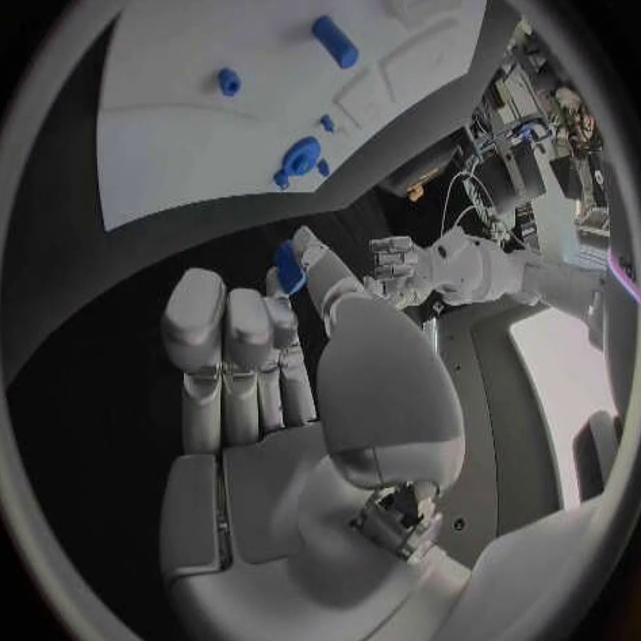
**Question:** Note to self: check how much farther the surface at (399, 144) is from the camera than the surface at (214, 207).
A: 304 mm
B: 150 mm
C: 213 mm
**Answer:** B

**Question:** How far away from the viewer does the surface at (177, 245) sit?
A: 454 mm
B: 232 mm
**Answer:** B

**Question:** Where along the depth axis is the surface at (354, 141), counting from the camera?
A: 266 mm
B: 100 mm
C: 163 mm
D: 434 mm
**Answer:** A

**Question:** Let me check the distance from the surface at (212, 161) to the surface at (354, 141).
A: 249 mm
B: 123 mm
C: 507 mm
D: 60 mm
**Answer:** A

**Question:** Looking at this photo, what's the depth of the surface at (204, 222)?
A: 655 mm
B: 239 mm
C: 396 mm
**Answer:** B

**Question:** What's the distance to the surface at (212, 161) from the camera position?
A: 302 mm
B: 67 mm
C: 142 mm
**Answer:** C

